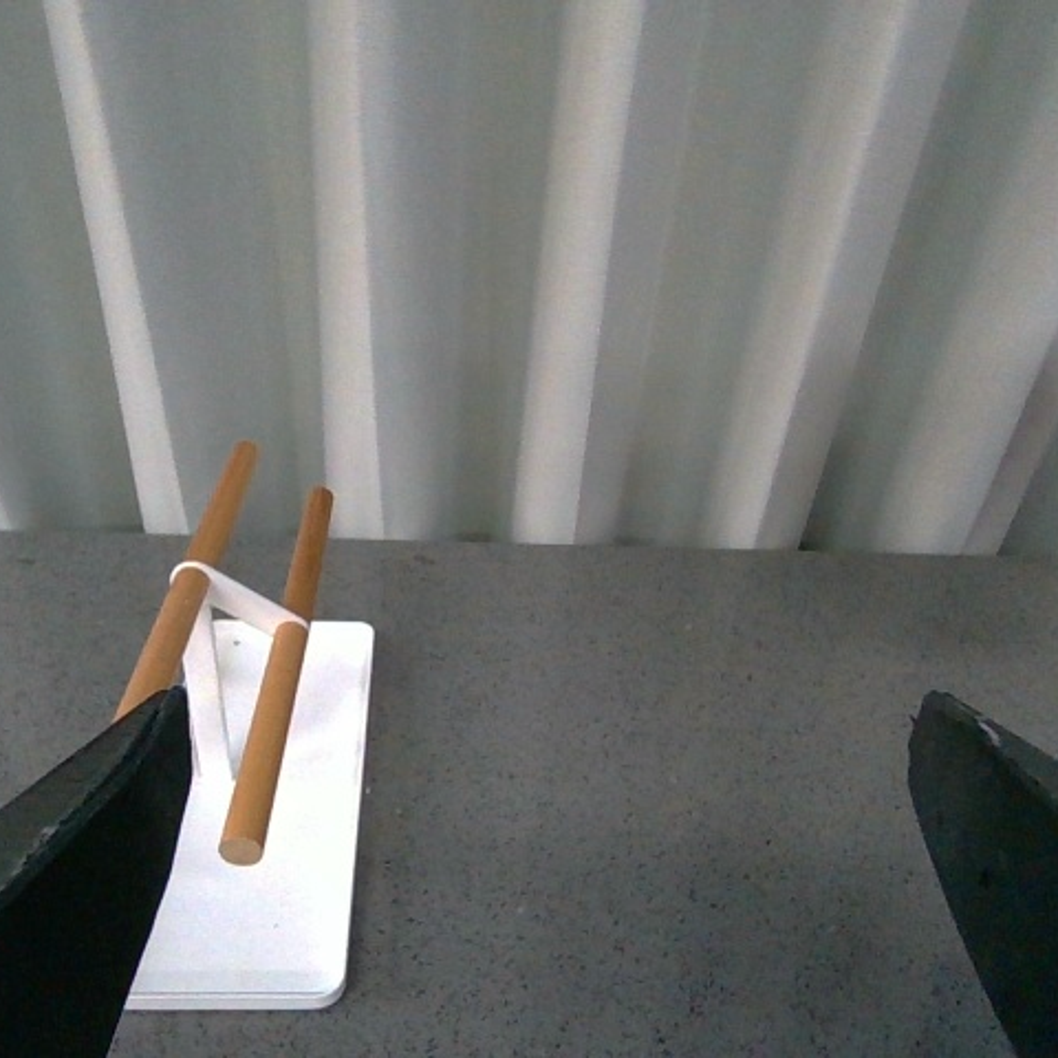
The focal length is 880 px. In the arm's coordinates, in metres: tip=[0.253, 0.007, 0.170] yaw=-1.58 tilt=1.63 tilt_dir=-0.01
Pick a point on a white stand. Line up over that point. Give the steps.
White stand: pixel (278, 884)
Going straight down, the gripper lands: below the image
Offset right in the image ~ -0.085 m
Offset up in the image ~ 0.206 m
Image right, in the arm's axes = (cos(yaw), sin(yaw)) = (cos(-1.58), sin(-1.58)) = (-0.009, -1.000)
Image up, in the arm's axes = (-sin(yaw), cos(yaw)) = (1.000, -0.009)
Move = offset right * image right + offset up * image up = -0.085 * (-0.009, -1.000) + 0.206 * (1.000, -0.009) = (0.207, 0.083) m
New position = tip + move = (0.253, 0.007) + (0.207, 0.083) = (0.460, 0.090) m
Distance to move = sqrt(0.207**2 + 0.083**2) = 0.223 m
Lined up already (within 0.02 m)? 0.223 >= 0.02, so no
